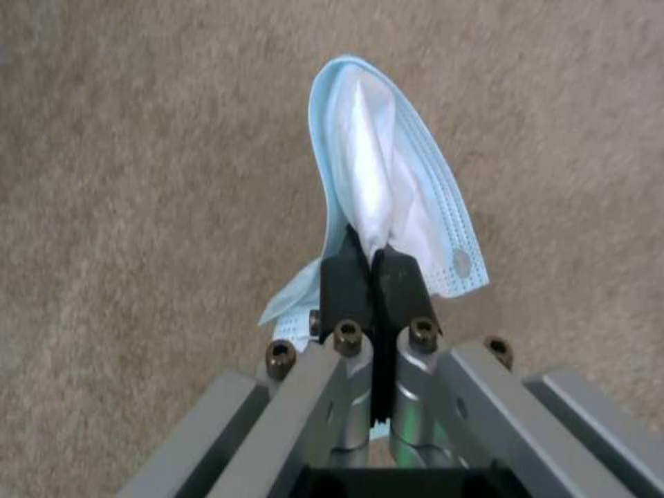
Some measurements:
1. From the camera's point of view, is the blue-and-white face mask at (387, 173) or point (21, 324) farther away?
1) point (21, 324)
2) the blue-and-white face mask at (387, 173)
1
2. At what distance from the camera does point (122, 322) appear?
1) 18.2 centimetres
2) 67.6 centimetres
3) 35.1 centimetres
1
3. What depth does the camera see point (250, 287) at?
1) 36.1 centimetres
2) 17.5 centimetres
2
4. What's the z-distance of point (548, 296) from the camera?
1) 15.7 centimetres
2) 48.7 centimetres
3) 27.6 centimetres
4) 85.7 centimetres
1
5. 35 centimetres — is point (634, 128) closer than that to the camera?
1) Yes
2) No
1
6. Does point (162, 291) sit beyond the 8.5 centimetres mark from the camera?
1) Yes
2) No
1
